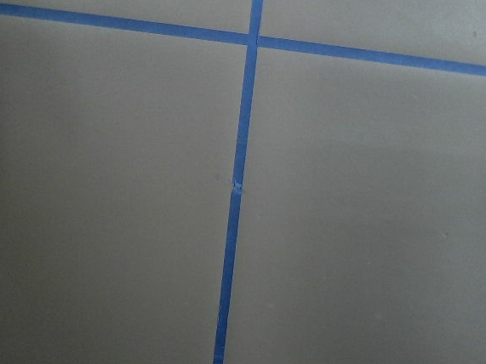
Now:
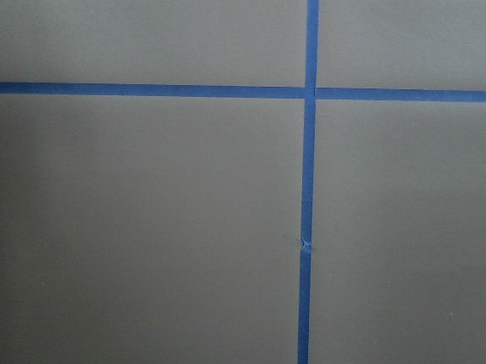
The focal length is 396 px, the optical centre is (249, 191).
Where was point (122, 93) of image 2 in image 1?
[70, 20]
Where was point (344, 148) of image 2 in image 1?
[280, 97]
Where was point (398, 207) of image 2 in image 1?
[327, 159]
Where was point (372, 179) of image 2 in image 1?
[304, 129]
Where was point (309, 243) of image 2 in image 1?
[240, 185]
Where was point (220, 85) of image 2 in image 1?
[167, 23]
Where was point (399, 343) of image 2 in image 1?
[318, 288]
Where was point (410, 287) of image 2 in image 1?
[332, 236]
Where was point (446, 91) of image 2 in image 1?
[380, 52]
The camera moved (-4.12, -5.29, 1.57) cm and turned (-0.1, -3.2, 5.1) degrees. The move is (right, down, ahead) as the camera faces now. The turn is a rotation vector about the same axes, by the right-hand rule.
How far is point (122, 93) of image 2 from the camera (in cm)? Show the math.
Match in image 1: (70, 20)
Lens distortion: small
Without the rotation = (70, 20) rotated by (0.1, 3.2, -5.1) degrees = (82, 39)
Shift in y = 39 − 93 = -54 px
Pixels from centre = 39 − 191 = -152 px
Depth = (focal length × move down − pixels from centre × move ahead) / shift = (396 × (-5.29) − (-152) × 1.57) / (-54) = (-2094.84 − (-238.64)) / (-54) = -1856.2 / (-54) = 34.4 cm
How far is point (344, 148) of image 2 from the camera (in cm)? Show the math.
Match in image 1: (280, 97)
Lens distortion: small
Without the rotation = (280, 97) rotated by (0.1, 3.2, -5.1) degrees = (294, 92)
Shift in y = 92 − 148 = -56 px
Pixels from centre = 92 − 191 = -99 px
Depth = (focal length × move down − pixels from centre × move ahead) / shift = (396 × (-5.29) − (-99) × 1.57) / (-56) = (-2094.84 − (-155.43)) / (-56) = -1939.41 / (-56) = 34.6 cm
